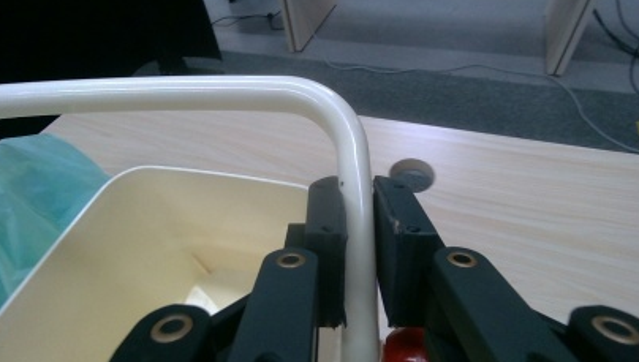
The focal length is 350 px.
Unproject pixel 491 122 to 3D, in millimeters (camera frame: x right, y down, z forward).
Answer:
(656, -223, 1299)

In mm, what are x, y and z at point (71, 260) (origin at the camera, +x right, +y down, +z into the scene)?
(-147, 47, 205)

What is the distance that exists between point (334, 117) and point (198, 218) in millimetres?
194

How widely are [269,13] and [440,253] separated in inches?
89.50

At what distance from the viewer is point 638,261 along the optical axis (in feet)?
0.949

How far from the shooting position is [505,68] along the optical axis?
1500mm

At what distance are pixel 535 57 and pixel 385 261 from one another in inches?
71.72

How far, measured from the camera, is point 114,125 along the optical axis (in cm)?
50.8

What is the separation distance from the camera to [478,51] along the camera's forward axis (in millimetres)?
1603

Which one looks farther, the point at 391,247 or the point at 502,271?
the point at 502,271

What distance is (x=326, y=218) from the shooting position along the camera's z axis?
0.247 ft

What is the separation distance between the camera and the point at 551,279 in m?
0.289

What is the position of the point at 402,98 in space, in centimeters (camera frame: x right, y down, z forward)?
(35.0, -34.6, 144.1)

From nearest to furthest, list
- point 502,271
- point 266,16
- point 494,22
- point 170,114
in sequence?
point 502,271 → point 170,114 → point 494,22 → point 266,16

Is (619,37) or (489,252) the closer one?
(489,252)

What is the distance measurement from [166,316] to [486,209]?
0.343 meters

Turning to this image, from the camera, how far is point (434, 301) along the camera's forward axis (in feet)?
0.227

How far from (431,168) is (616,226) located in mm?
175

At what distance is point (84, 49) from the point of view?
129.4 centimetres

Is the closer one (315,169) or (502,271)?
(502,271)

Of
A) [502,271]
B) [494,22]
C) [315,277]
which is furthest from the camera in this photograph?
[494,22]

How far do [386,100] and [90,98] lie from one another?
140.1 centimetres

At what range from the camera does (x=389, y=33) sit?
179.6cm
